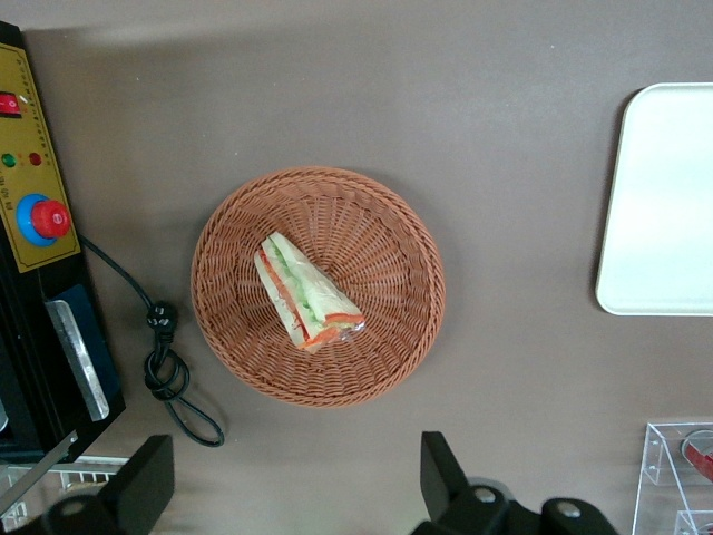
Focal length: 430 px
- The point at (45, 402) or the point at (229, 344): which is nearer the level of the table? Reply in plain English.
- The point at (229, 344) is lower.
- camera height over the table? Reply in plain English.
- It's 52.2 centimeters up.
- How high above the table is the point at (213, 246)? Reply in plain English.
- Its height is 4.4 centimeters.
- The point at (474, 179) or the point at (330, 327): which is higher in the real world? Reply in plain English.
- It's the point at (330, 327).
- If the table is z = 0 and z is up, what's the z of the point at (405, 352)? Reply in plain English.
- It's 4.4 centimeters up.
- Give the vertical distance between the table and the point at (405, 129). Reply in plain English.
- Its height is 0.0 centimeters.
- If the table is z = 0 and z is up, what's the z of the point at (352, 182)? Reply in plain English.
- Its height is 5.7 centimeters.
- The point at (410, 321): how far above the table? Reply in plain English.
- It's 2.5 centimeters up.
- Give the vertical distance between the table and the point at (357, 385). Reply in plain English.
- It's 4.4 centimeters up.
